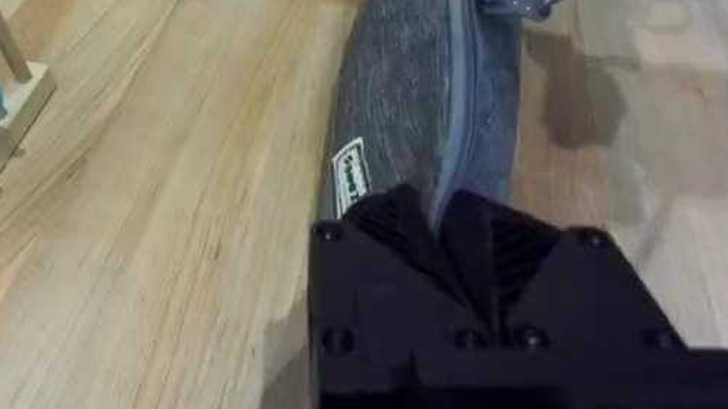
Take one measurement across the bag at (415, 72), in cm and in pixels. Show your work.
Physical size: about 9.2 cm
Edge pixels: (348, 44), (517, 115)
Size in pixels = sqrt((517 - 348)^2 + (115 - 44)^2) = 183 px
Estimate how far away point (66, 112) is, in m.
0.295
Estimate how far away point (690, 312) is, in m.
0.256
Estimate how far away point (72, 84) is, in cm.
30.8
